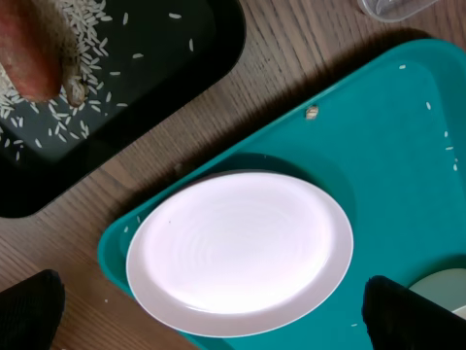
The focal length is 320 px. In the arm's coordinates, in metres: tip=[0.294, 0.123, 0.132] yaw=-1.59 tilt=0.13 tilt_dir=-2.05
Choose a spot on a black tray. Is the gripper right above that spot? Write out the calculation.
Black tray: pixel (7, 186)
Going straight down, the gripper lands at: (189, 124)
Error right in the picture ≈ -0.121 m
Error up in the picture ≈ -0.031 m
Picture right, in the arm's axes = (cos(yaw), sin(yaw)) = (cos(-1.59), sin(-1.59)) = (-0.019, -1.000)
Picture up, in the arm's axes = (-sin(yaw), cos(yaw)) = (1.000, -0.019)
Move = error right * picture right + error up * picture up = -0.121 * (-0.019, -1.000) + (-0.031) * (1.000, -0.019) = (-0.029, 0.122) m
New position = tip + move = (0.294, 0.123) + (-0.029, 0.122) = (0.265, 0.245) m
Distance to move = sqrt((-0.029)^2 + 0.122^2) = 0.125 m
Lined up (within 0.02 m)? 0.125 >= 0.02, so no
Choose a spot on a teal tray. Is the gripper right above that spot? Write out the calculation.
Teal tray: pixel (370, 151)
Going straight down, the gripper lands at: (189, 124)
Error right in the picture ≈ 0.136 m
Error up in the picture ≈ -0.024 m
Picture right, in the arm's axes = (cos(yaw), sin(yaw)) = (cos(-1.59), sin(-1.59)) = (-0.019, -1.000)
Picture up, in the arm's axes = (-sin(yaw), cos(yaw)) = (1.000, -0.019)
Move = error right * picture right + error up * picture up = 0.136 * (-0.019, -1.000) + (-0.024) * (1.000, -0.019) = (-0.027, -0.136) m
New position = tip + move = (0.294, 0.123) + (-0.027, -0.136) = (0.267, -0.013) m
Distance to move = sqrt((-0.027)^2 + (-0.136)^2) = 0.139 m
Lined up (within 0.02 m)? 0.139 >= 0.02, so no
